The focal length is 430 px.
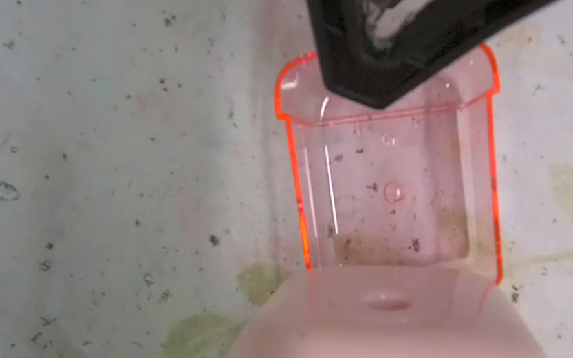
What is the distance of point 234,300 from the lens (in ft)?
0.485

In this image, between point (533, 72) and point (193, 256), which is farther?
point (193, 256)

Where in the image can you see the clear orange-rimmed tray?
[394,192]

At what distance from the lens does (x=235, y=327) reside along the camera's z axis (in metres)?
0.148

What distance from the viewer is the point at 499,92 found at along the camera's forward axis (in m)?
0.129

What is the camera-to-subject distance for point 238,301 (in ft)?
0.484

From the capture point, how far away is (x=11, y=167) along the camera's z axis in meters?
0.168

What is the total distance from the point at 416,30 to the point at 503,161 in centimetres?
6.8

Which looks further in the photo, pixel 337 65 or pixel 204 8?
pixel 204 8

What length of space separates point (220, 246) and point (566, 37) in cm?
12.7

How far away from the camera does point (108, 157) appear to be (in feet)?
0.525

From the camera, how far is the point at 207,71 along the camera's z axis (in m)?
0.152

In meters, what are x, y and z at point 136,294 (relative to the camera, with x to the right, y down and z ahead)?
(-0.047, 0.037, 0.156)

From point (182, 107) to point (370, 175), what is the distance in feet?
0.210

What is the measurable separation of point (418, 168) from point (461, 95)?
0.025 meters

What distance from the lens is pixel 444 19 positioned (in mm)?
75

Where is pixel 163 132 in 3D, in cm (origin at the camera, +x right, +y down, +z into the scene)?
(-3.7, -1.3, 15.6)

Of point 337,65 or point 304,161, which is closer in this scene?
point 337,65
